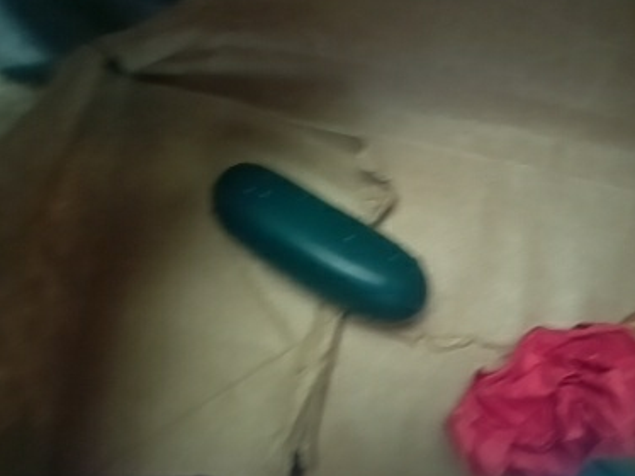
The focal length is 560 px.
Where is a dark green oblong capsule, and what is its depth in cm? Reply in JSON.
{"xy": [294, 230], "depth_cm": 16.3}
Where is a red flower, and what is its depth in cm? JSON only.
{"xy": [581, 393], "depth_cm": 14.6}
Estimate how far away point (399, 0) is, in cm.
15.3
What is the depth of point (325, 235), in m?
0.164
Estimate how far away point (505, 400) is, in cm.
15.1
